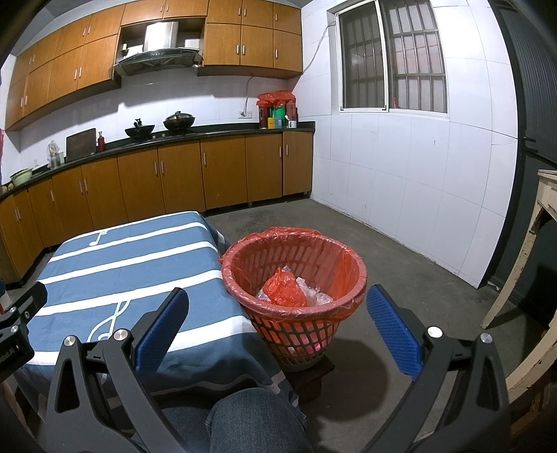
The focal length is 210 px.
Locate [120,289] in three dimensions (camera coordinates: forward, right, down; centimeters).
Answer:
(32.6, -31.2, 12.3)

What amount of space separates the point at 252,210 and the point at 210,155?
2.264ft

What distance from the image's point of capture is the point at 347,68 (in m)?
1.645

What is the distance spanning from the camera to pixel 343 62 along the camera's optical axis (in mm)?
1599

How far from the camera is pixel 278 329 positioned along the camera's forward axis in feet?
1.136

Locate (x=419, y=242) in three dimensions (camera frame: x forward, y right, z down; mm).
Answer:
(1312, 1024, 111)

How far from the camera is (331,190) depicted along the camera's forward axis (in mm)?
2107

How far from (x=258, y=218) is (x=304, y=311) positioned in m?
1.662

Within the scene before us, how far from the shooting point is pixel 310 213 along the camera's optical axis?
2.066 metres

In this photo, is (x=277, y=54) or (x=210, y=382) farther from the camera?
(x=277, y=54)

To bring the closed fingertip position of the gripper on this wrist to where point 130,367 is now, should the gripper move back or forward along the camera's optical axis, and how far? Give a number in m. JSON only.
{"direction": "back", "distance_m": 0.081}

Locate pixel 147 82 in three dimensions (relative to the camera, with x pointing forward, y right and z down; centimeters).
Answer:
(159.8, -140.6, -155.1)

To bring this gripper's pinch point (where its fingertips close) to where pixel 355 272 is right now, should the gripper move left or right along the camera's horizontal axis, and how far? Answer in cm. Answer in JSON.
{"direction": "right", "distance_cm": 15.8}

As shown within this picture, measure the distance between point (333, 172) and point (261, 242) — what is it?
171.2cm

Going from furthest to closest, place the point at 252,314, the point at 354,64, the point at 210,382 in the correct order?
the point at 354,64
the point at 252,314
the point at 210,382

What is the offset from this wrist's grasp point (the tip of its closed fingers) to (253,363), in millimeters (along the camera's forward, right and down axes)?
(135, -36, 162)

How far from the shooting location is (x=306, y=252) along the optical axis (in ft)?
1.802

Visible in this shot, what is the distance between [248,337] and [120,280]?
0.298m

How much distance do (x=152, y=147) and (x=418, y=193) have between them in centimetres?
209.8

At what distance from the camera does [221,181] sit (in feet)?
6.263

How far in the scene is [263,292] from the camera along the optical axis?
0.435 metres

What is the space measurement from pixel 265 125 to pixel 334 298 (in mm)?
2294

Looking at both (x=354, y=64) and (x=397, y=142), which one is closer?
(x=397, y=142)

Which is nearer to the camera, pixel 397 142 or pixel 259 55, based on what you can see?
pixel 397 142

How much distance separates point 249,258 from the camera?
1.622 ft

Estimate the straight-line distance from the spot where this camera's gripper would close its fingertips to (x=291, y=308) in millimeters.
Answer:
197

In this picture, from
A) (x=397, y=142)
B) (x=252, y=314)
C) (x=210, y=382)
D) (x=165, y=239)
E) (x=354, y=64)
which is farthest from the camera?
(x=354, y=64)
